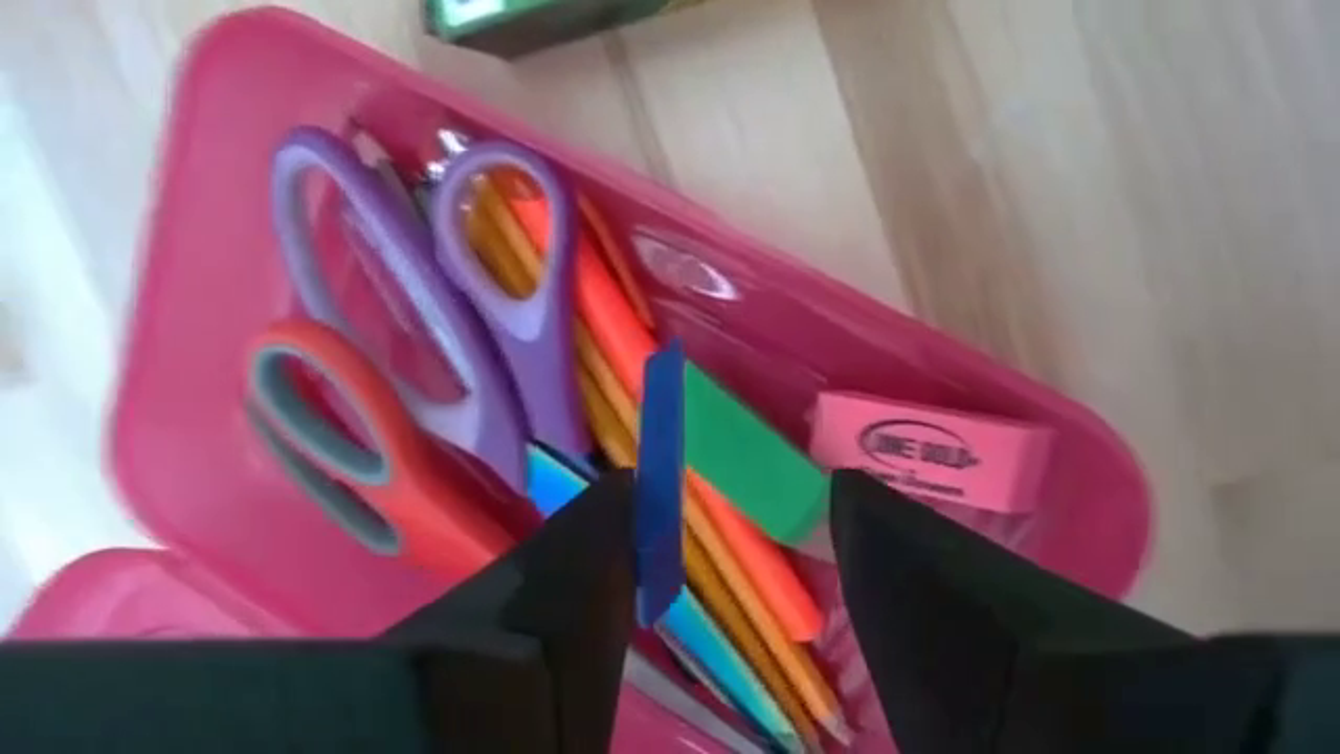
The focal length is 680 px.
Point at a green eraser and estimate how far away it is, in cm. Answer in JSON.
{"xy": [756, 457], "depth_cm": 15.2}
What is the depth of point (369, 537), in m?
0.191
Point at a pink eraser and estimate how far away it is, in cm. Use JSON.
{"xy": [924, 445], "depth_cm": 14.9}
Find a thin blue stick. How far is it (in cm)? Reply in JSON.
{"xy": [662, 472], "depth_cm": 10.3}
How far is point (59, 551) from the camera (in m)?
0.249
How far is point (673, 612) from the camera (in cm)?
16.8
